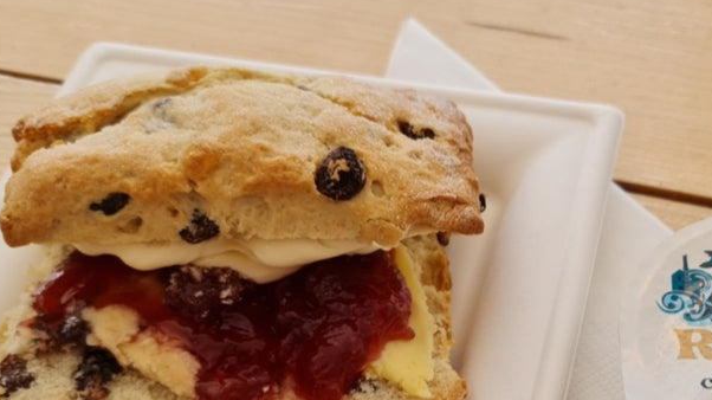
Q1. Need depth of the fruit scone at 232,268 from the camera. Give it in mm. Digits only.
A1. 290

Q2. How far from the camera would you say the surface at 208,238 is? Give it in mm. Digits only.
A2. 282

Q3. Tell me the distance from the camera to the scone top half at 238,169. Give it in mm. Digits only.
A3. 277

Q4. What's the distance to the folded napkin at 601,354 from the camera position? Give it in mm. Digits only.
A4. 311

